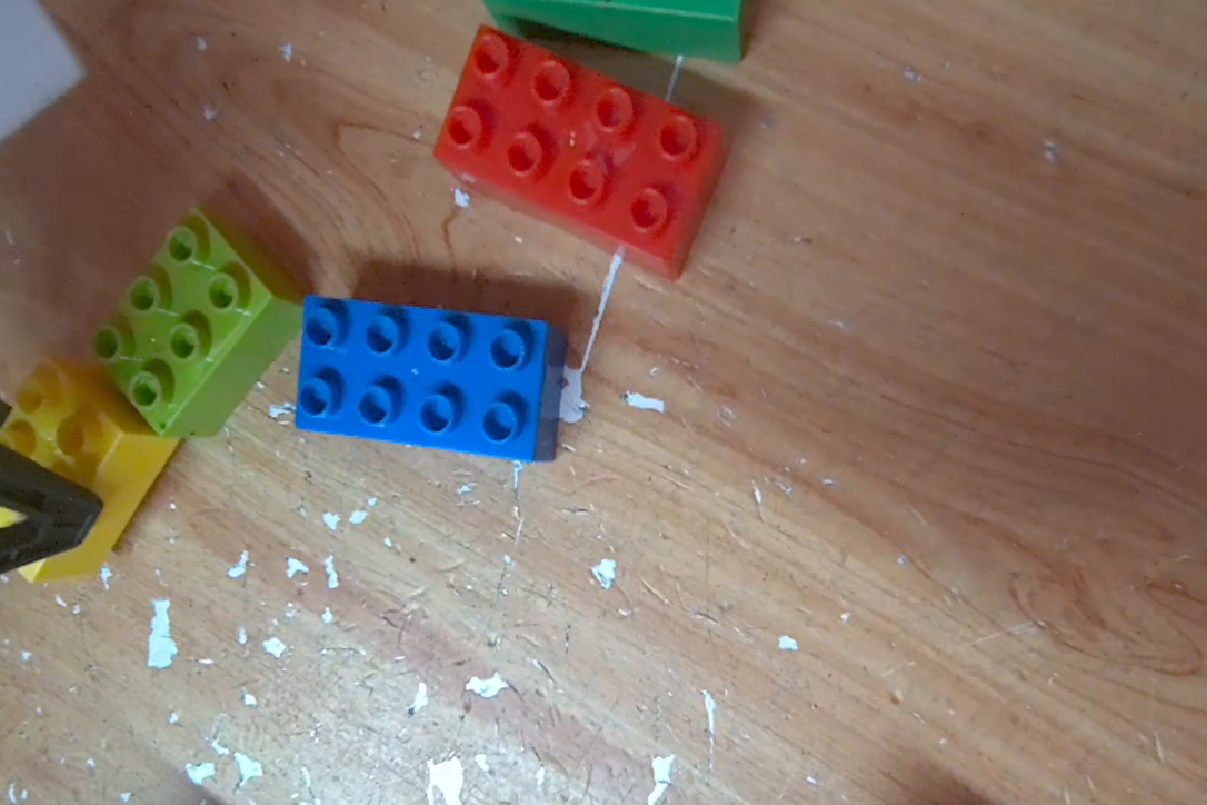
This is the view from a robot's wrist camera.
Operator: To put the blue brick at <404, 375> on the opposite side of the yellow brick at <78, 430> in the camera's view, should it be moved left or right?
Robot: left
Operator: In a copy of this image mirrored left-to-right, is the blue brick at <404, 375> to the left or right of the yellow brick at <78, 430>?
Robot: left
